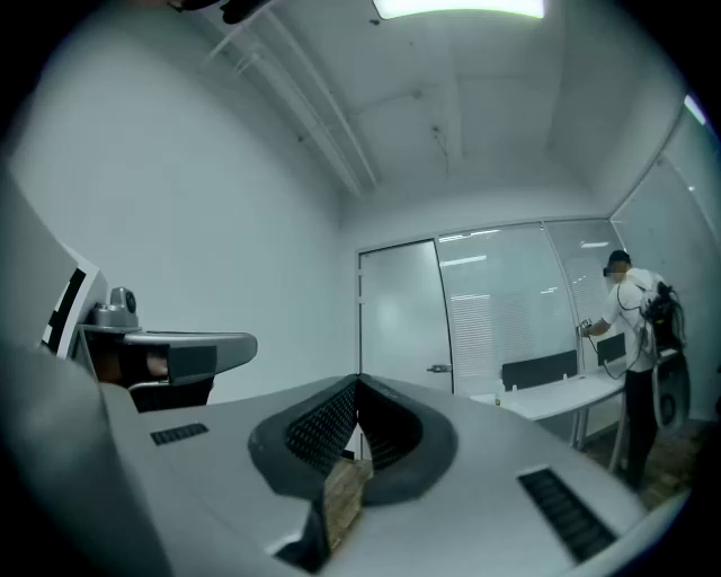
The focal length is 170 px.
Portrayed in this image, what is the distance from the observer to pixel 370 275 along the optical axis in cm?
195.2

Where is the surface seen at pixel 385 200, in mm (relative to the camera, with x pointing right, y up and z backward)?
(362, 1228, -2129)

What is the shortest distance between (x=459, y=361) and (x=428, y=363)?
279 millimetres

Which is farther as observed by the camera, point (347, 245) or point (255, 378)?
point (347, 245)

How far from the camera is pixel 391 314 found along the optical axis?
68.06 inches

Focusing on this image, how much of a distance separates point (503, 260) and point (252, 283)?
217.9 centimetres

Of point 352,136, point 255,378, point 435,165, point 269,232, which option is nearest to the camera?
point 255,378

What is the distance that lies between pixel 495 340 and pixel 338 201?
103.65 inches

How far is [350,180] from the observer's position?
6.782 feet

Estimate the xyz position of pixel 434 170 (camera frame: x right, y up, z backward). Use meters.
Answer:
(1.036, 1.654, -1.950)

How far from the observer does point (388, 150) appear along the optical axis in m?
1.899

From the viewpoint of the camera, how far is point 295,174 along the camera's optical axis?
5.066 ft

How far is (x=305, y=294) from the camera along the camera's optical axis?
4.895 ft

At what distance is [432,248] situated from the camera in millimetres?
1732

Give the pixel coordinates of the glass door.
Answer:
(399, 316)

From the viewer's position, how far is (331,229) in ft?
6.857

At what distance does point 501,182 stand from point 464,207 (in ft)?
2.287
